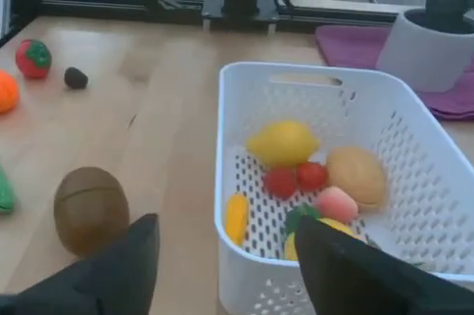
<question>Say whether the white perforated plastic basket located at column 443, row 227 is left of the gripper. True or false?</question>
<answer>false</answer>
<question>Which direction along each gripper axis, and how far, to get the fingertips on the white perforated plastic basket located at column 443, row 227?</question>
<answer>right 14.9 centimetres, down 4.5 centimetres, forward 8.9 centimetres</answer>
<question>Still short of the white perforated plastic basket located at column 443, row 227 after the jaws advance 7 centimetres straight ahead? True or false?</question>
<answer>true</answer>
